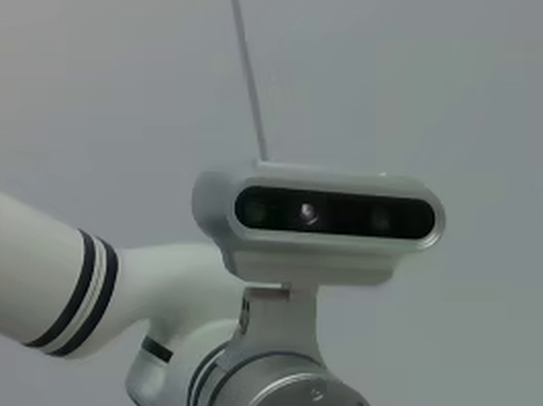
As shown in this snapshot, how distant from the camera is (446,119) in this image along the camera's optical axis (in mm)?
897

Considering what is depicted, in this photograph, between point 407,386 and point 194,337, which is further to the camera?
point 407,386

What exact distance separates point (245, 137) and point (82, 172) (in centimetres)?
11.4

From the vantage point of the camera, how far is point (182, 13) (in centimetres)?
87.1

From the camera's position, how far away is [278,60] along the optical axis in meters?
0.88

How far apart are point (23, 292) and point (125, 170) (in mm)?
357

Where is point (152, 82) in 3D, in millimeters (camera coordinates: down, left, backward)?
(-83, 81, -871)

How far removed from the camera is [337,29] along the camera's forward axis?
88.4 centimetres

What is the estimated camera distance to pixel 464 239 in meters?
0.90

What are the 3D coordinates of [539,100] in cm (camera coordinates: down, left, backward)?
(-7.6, -19.8, -90.4)

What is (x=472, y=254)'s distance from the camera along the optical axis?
90.5 centimetres

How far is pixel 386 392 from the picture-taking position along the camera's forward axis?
0.90 metres

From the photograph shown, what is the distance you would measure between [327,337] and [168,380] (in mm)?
354

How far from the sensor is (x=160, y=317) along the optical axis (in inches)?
22.05

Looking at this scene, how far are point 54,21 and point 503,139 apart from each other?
326 mm

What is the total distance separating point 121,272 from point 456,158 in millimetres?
410

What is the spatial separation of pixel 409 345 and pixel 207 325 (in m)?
0.37

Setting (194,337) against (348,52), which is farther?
(348,52)

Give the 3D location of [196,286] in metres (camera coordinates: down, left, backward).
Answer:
(0.038, 0.033, -0.559)

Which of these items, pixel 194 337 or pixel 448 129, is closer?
pixel 194 337

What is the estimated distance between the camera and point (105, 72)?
2.846 ft
